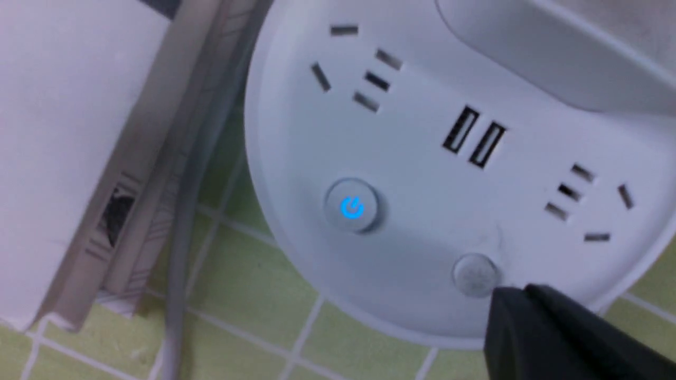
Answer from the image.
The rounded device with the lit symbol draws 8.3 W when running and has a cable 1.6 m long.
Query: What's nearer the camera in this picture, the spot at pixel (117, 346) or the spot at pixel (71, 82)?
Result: the spot at pixel (71, 82)
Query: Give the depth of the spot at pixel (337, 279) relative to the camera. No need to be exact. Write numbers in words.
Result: six inches
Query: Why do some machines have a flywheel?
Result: A flywheel stores rotational energy and helps keep the machine's speed steady.
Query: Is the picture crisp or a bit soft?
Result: a bit soft
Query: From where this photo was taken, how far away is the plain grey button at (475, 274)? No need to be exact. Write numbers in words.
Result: six inches
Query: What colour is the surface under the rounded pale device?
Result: green
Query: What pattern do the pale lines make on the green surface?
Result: a grid of squares
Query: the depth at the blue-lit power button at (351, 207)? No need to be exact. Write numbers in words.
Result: six inches
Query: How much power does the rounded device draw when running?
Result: 8.3 W
